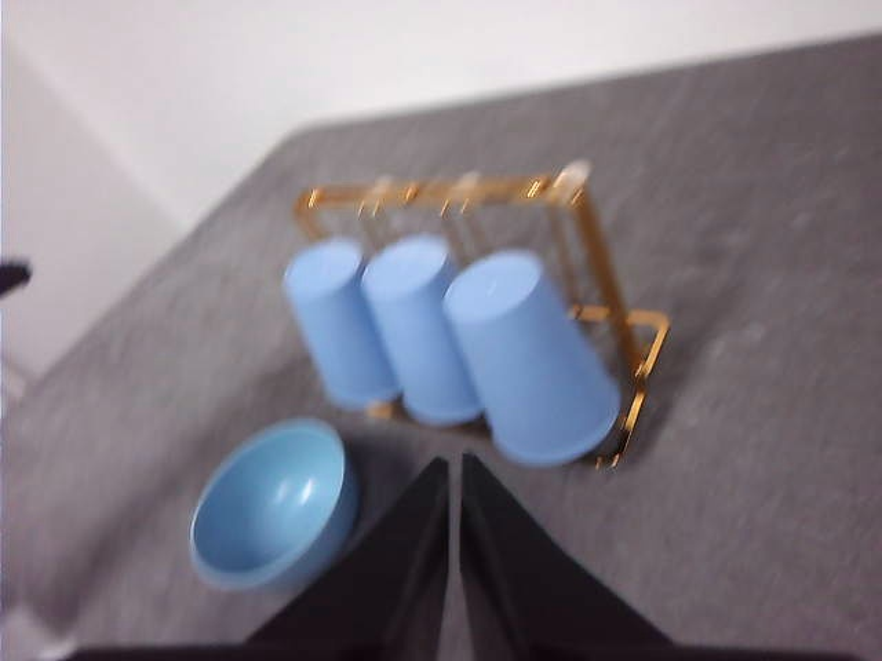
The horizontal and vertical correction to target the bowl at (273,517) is 13.4 cm left and 22.9 cm down.
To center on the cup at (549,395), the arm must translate right.
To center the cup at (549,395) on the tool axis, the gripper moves 5.3 cm right and 8.5 cm down.
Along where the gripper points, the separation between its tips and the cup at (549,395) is 20.0 cm.
